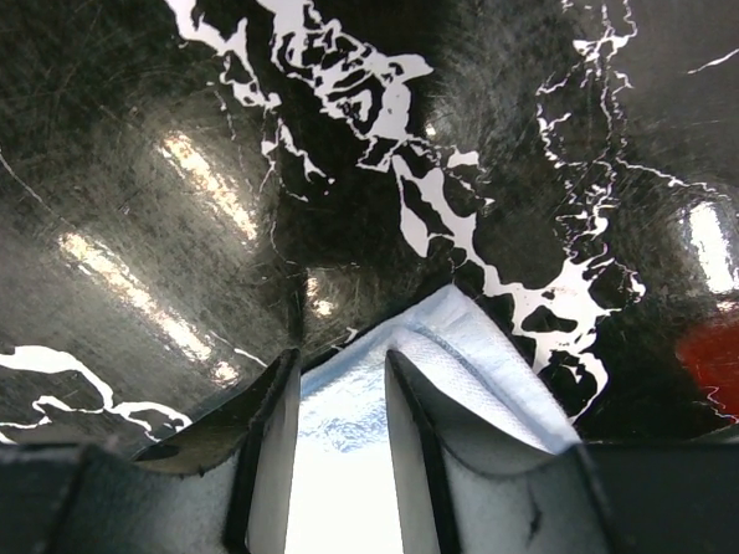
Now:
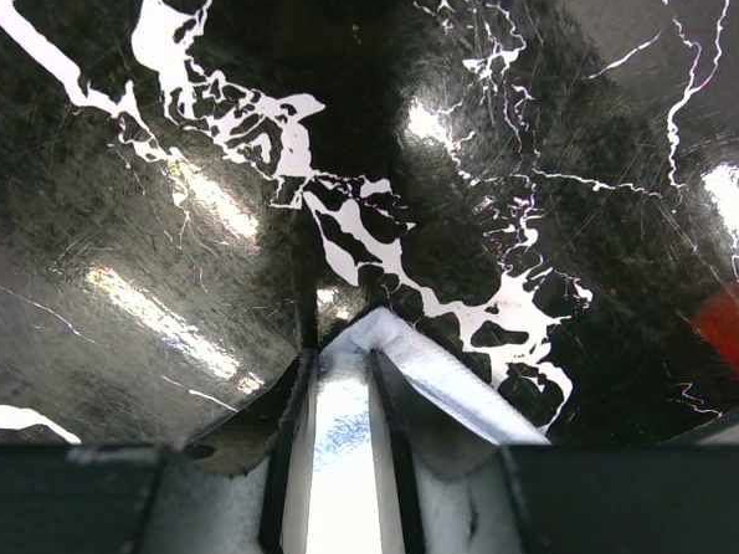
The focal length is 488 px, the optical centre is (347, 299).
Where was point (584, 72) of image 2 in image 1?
[685, 66]
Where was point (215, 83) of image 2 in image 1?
[329, 33]
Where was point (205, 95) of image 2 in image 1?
[317, 43]
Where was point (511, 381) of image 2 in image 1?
[551, 369]
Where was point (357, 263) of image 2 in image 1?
[429, 234]
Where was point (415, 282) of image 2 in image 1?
[481, 259]
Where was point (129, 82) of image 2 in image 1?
[243, 20]
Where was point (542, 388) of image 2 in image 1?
[578, 378]
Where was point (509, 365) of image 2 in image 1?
[553, 353]
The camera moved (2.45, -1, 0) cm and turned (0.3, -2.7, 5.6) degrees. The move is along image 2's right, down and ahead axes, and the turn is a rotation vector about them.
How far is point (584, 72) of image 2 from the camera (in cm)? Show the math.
Match in image 1: (685, 66)
Lens distortion: small
Without the rotation = (685, 66) rotated by (-0.3, 2.7, -5.6) degrees = (694, 27)
Disparity in x = 694 - 584 = 110 px
Pixels from centre = 694 - 347 = 347 px
Depth = (focal length × move right - pixels from centre × move ahead) / disparity = (488 × 2.45 - 347 × 0) / 110 = (1195.6 - 0) / 110 = 1195.6 / 110 = 10.9 cm
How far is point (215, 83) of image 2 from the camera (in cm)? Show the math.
Match in image 1: (329, 33)
Lens distortion: small
Without the rotation = (329, 33) rotated by (-0.3, 2.7, -5.6) degrees = (326, 39)
Disparity in x = 326 - 215 = 111 px
Pixels from centre = 326 - 347 = -21 px
Depth = (focal length × move right - pixels from centre × move ahead) / disparity = (488 × 2.45 - (-21) × 0) / 111 = (1195.6 - 0) / 111 = 1195.6 / 111 = 10.8 cm
